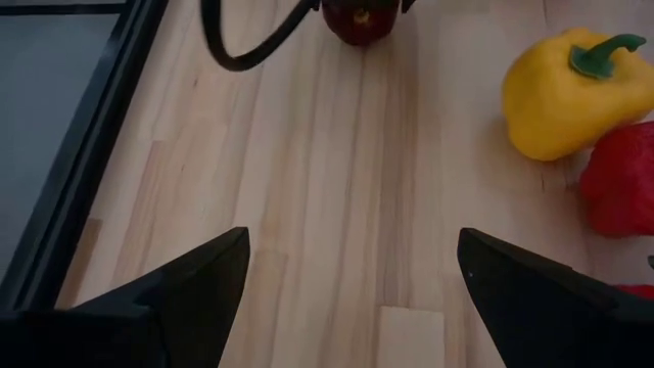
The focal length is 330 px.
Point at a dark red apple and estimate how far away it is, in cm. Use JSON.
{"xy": [360, 19], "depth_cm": 27.0}
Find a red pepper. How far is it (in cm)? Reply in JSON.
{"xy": [616, 182], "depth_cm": 18.2}
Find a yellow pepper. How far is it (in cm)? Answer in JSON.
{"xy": [577, 87], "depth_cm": 18.6}
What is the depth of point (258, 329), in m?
0.230
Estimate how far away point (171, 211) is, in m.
0.272
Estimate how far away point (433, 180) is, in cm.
25.4
